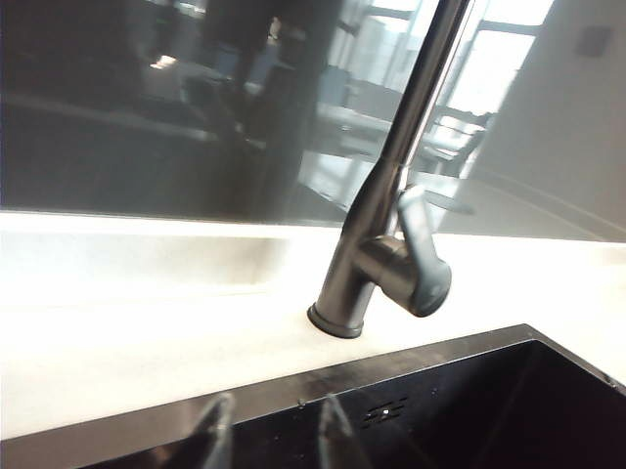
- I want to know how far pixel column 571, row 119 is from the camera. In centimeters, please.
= 63.2
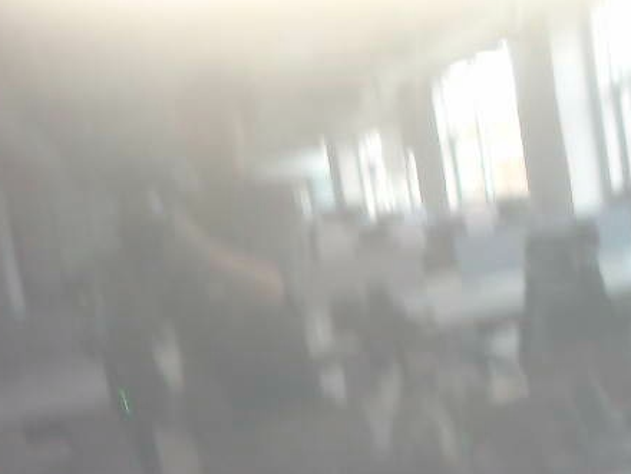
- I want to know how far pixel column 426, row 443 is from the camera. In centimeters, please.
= 45.6
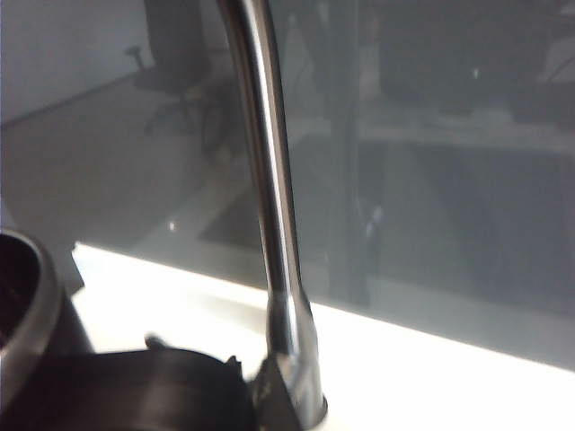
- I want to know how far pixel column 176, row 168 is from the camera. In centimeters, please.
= 38.0
